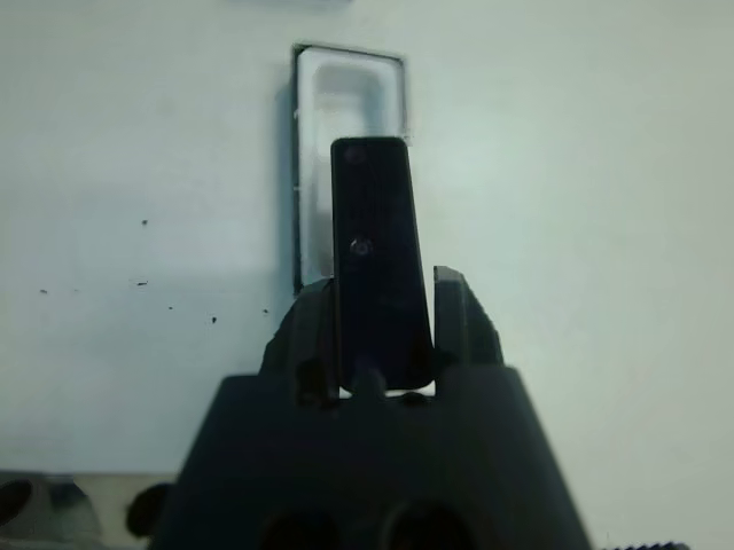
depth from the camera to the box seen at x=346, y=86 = 156 mm.
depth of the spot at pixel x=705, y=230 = 214 mm.
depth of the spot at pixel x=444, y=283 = 97 mm.
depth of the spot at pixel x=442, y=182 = 177 mm.
